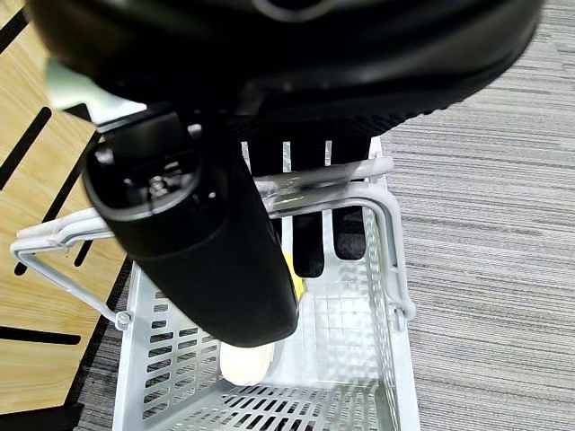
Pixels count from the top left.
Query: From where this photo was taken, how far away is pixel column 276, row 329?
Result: It's about 9.0 cm away.
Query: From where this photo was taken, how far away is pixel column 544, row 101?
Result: It's about 77.4 cm away.
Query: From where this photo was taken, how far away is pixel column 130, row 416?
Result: It's about 26.2 cm away.
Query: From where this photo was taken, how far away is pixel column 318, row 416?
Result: It's about 29.6 cm away.
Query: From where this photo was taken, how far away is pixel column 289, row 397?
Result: It's about 34.1 cm away.
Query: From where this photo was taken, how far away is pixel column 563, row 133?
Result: It's about 71.6 cm away.
